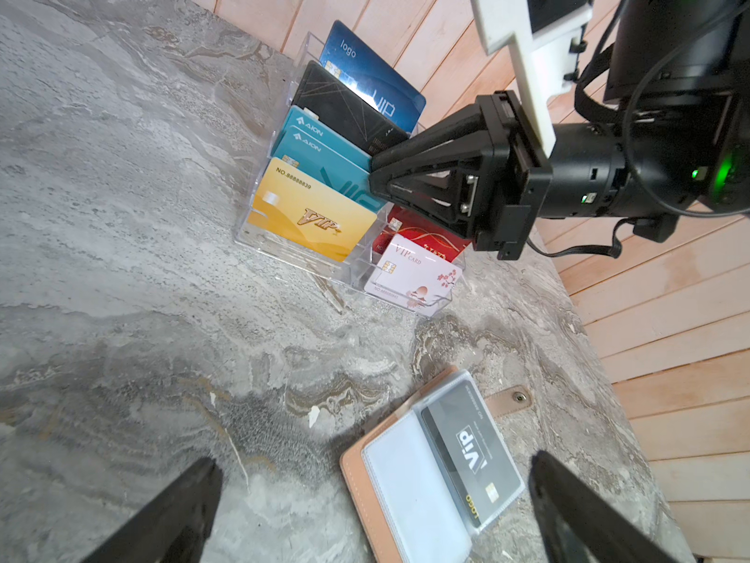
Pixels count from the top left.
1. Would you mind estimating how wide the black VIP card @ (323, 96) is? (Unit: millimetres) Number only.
26
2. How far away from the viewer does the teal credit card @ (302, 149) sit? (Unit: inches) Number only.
8
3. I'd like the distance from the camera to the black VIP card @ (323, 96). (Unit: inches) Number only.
8
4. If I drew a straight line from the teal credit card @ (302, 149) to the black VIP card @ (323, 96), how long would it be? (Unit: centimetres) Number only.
3
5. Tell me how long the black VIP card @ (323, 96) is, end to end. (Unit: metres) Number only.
0.07
